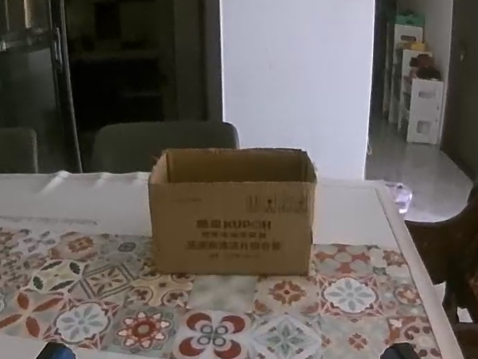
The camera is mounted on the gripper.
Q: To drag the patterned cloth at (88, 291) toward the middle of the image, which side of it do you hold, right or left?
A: Right.
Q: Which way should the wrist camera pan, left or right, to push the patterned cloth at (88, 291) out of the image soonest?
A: Right.
